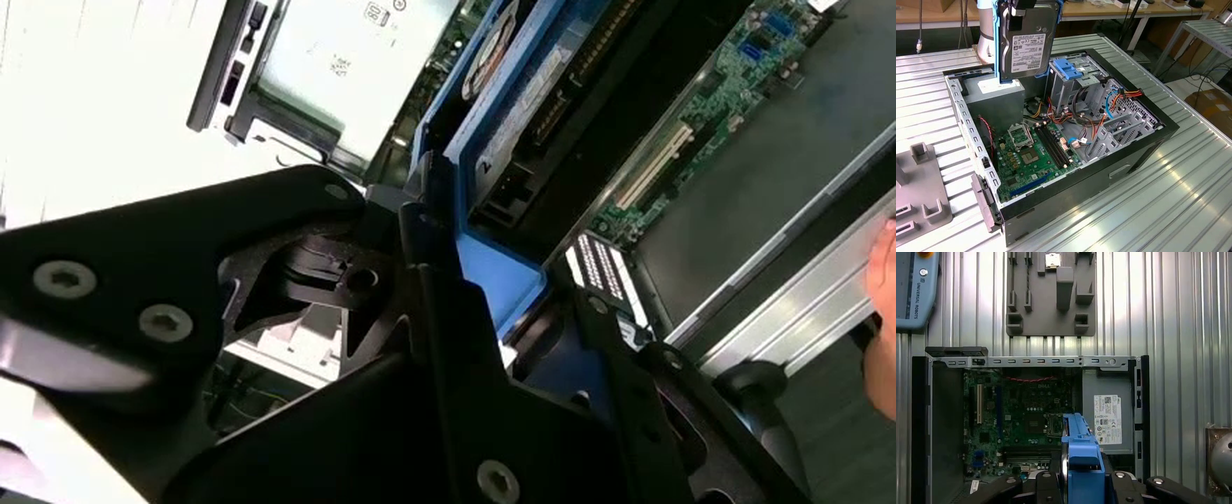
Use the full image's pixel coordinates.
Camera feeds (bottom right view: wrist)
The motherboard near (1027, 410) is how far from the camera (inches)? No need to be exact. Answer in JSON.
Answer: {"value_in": 18}
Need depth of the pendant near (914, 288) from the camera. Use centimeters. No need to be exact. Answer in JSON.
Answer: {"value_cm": 45}
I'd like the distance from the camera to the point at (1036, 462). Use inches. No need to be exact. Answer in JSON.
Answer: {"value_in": 18}
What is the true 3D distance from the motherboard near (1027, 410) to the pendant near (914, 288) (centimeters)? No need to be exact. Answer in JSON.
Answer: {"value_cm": 36}
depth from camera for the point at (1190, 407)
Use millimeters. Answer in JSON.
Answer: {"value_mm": 490}
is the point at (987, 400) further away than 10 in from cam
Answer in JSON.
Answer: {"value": true}
